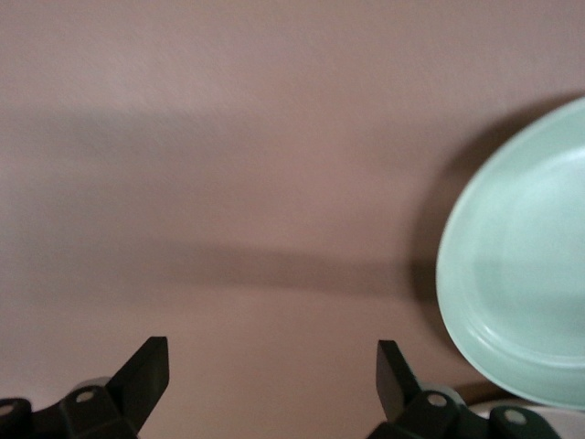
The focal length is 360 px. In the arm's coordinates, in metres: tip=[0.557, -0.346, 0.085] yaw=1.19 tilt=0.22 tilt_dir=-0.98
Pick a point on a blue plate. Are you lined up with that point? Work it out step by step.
Blue plate: pixel (510, 264)
Spot straight below the gripper: (296, 277)
Gap right in the image: about 0.136 m
Gap up in the image: about 0.017 m
Image right, in the arm's axes = (cos(yaw), sin(yaw)) = (cos(1.19), sin(1.19)) = (0.372, 0.928)
Image up, in the arm's axes = (-sin(yaw), cos(yaw)) = (-0.928, 0.372)
Move = gap right * image right + gap up * image up = 0.136 * (0.372, 0.928) + 0.017 * (-0.928, 0.372) = (0.035, 0.133) m
New position = tip + move = (0.557, -0.346) + (0.035, 0.133) = (0.592, -0.213) m
Distance to move = sqrt(0.035^2 + 0.133^2) = 0.138 m
Lined up (within 0.02 m)? 0.138 >= 0.02, so no
